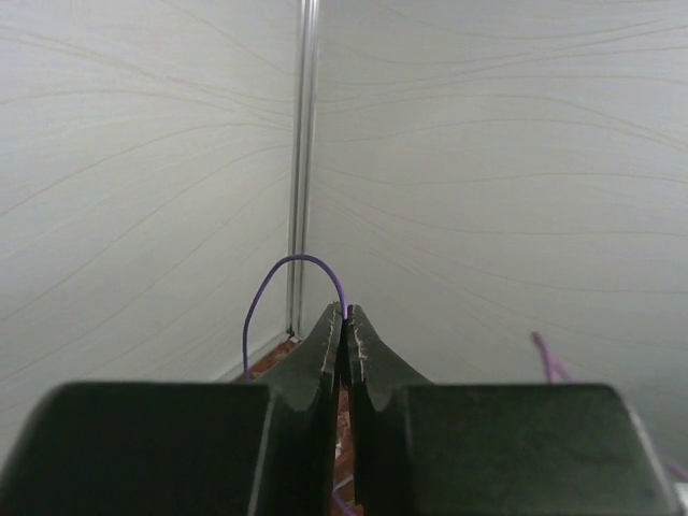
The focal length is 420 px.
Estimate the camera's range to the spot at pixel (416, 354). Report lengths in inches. Roughly 36.4 in from the viewpoint.
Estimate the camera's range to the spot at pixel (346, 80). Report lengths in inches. Roughly 30.8 in from the viewpoint.
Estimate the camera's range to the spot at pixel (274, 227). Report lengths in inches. Roughly 35.8 in from the viewpoint.
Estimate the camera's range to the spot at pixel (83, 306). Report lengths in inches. Roughly 23.0 in from the viewpoint.
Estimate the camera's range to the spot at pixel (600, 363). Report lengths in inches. Roughly 28.0 in from the viewpoint.
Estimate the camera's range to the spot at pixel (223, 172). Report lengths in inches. Roughly 28.6 in from the viewpoint.
